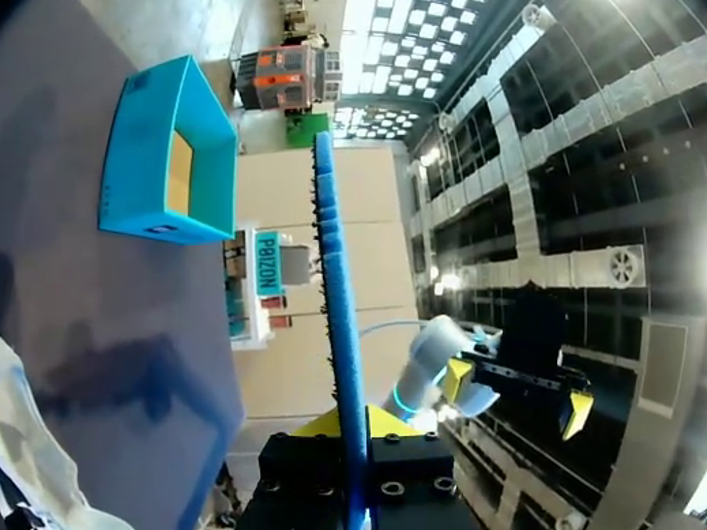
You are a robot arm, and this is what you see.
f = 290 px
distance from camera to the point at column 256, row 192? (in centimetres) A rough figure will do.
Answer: 250 centimetres
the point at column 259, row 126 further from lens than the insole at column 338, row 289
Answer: yes
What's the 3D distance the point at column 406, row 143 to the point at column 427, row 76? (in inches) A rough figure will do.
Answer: 94 inches
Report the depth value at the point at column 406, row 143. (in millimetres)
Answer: 7782 millimetres
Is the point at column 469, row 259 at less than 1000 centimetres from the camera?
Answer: yes
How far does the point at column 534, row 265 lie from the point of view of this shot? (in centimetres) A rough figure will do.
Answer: 414 centimetres
